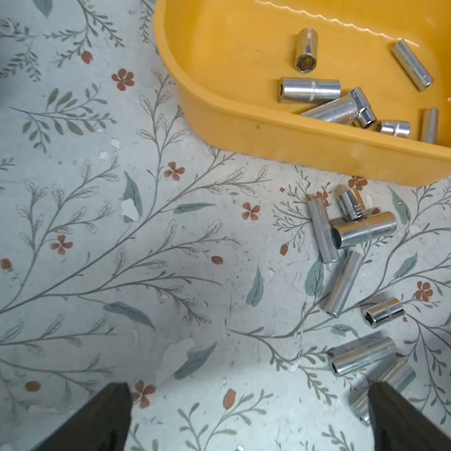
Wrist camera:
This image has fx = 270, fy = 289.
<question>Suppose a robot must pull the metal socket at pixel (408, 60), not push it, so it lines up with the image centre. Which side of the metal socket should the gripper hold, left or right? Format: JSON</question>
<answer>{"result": "left"}</answer>
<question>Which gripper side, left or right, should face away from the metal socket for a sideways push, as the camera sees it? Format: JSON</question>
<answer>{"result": "left"}</answer>
